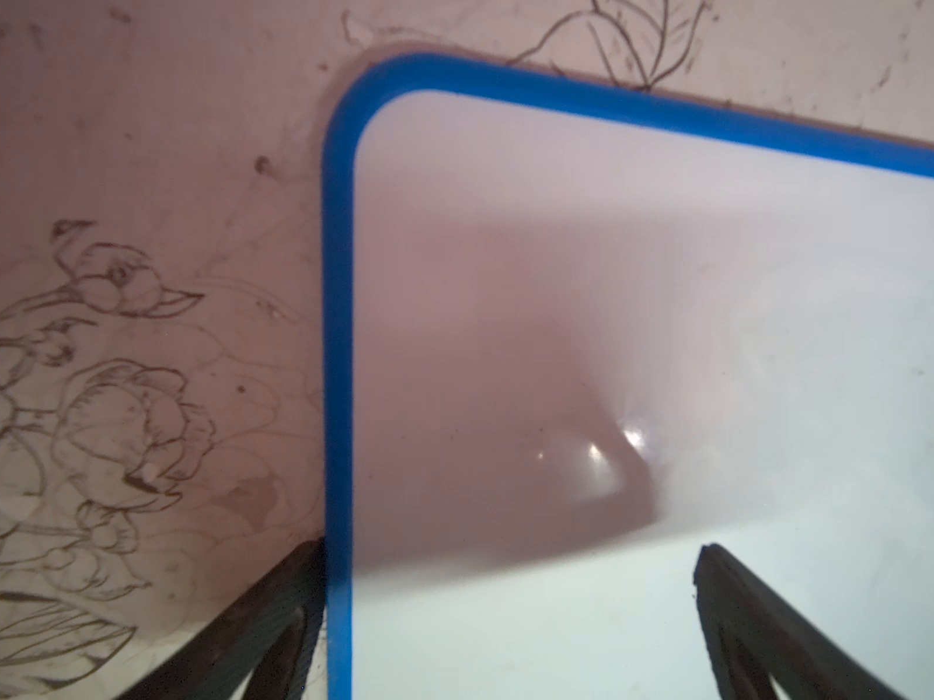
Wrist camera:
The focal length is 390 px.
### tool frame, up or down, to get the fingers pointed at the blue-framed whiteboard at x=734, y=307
up

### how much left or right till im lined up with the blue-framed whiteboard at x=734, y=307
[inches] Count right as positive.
+2.1

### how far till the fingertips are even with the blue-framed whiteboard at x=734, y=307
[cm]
2.9

